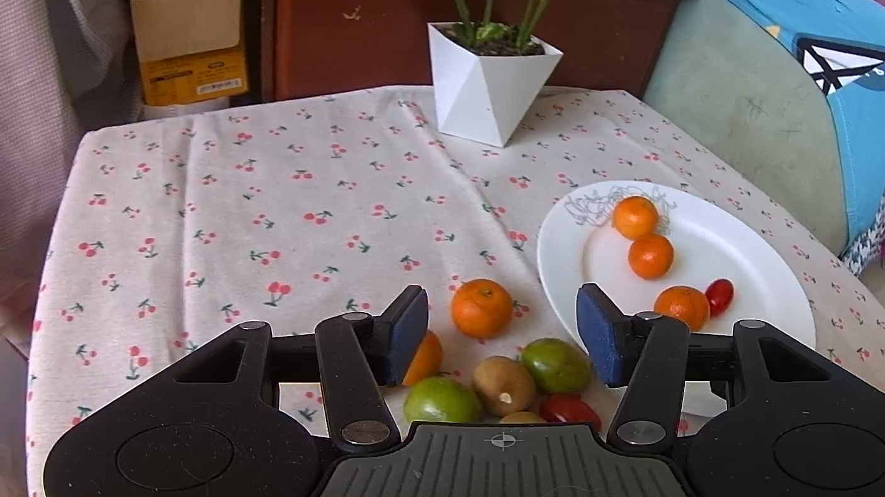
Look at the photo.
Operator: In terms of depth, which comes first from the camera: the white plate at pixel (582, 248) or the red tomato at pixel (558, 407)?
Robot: The red tomato
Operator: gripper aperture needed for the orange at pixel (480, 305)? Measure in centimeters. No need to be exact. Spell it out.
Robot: Three centimetres
